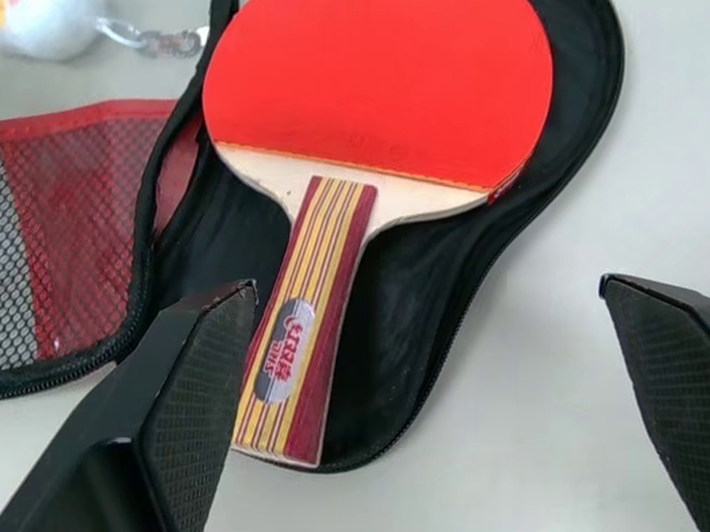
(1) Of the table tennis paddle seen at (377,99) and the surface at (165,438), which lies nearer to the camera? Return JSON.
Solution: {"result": "surface at (165,438)"}
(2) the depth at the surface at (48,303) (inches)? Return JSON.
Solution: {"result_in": 8.1}
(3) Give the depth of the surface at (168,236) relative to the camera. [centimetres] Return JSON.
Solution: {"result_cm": 20.9}
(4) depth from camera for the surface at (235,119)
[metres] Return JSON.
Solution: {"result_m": 0.222}
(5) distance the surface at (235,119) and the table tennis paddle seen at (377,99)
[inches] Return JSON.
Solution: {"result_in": 2.4}
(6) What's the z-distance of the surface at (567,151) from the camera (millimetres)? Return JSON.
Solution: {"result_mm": 222}
